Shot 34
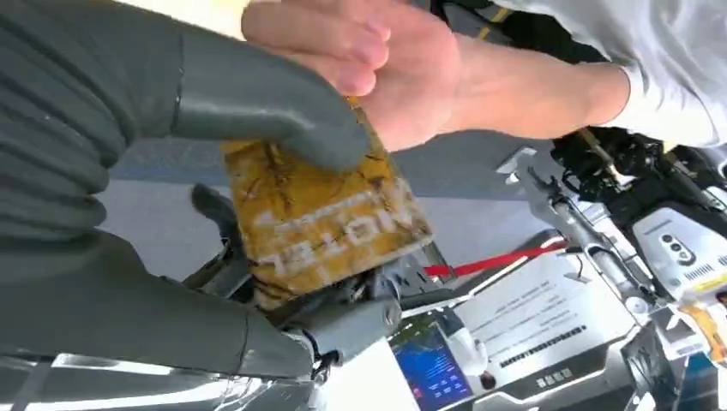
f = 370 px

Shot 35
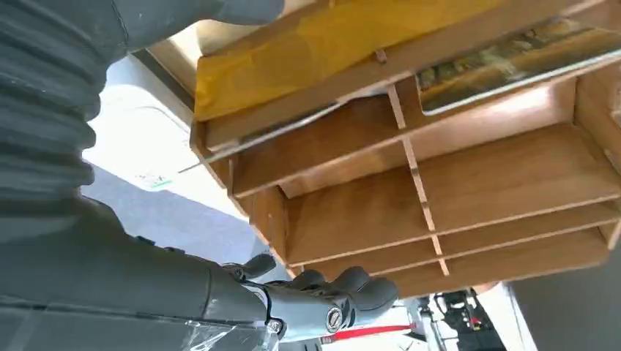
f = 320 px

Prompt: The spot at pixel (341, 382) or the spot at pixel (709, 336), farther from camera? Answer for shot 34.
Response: the spot at pixel (341, 382)

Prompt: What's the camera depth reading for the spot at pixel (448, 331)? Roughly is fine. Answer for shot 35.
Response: approx. 192 cm

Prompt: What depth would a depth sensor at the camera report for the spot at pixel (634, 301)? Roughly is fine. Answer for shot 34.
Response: approx. 157 cm

